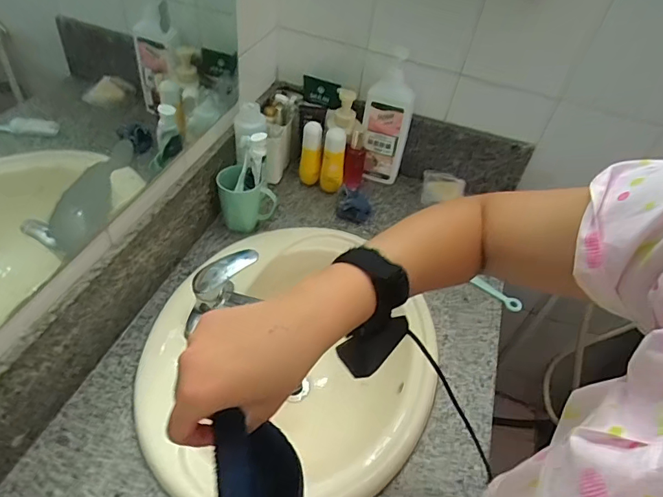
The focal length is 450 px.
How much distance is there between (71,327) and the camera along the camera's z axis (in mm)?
595

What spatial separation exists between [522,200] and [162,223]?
1.799 ft

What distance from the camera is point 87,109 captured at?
40.16 inches

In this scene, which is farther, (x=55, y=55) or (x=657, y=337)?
(x=55, y=55)

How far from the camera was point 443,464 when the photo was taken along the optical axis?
0.625 meters

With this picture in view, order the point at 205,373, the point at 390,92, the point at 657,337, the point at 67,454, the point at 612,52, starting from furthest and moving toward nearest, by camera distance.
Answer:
1. the point at 390,92
2. the point at 612,52
3. the point at 67,454
4. the point at 205,373
5. the point at 657,337

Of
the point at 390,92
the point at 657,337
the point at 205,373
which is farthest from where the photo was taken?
the point at 390,92

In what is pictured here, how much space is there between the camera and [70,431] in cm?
60.8

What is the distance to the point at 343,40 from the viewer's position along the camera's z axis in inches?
35.50

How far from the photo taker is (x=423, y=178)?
105.7 centimetres

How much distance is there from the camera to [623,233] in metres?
0.278

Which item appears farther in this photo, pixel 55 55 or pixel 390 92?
pixel 55 55

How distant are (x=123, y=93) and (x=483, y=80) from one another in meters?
0.863

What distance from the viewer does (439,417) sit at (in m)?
0.668

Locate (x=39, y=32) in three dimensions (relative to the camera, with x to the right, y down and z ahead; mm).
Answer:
(-753, -559, 1152)

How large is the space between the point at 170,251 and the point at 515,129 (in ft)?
2.620

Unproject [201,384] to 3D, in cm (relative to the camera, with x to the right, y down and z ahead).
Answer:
(-8.5, 8.9, 29.2)

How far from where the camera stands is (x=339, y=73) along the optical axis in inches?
40.71

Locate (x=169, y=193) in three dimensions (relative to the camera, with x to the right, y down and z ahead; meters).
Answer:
(-0.260, -0.088, 0.720)

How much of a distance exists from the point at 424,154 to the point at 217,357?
32.68 inches

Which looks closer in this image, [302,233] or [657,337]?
[657,337]

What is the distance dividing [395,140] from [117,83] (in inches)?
27.73

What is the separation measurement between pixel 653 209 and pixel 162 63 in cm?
98.8
